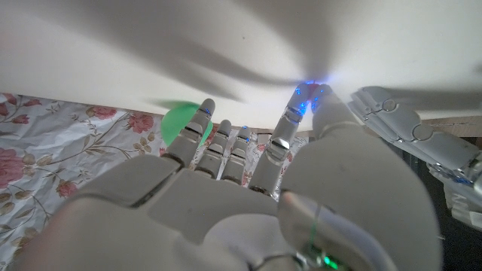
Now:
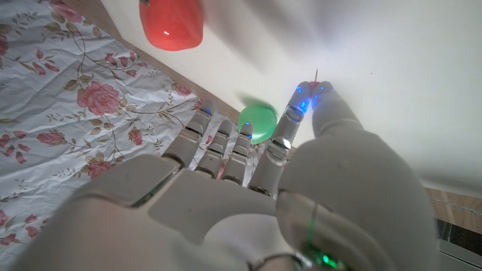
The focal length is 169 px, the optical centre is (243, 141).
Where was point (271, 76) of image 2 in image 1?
[155, 77]
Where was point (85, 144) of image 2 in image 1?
[2, 228]
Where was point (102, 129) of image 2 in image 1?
[16, 201]
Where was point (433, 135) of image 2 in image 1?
[367, 83]
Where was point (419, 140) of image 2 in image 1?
[355, 92]
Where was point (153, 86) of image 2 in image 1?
[61, 123]
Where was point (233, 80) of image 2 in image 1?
[127, 93]
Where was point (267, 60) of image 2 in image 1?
[126, 62]
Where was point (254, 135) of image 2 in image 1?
hidden
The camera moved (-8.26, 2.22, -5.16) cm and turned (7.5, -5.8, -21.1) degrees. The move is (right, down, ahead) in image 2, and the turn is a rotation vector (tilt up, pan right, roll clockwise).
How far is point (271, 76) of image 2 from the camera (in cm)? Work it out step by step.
Match in image 1: (155, 77)
Lens distortion: small, but non-square pixels can throw off triangulation
Depth ~ 22.6 cm
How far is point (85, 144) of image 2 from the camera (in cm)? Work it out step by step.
Match in image 1: (2, 228)
Lens distortion: small, but non-square pixels can throw off triangulation
Depth ~ 42.8 cm
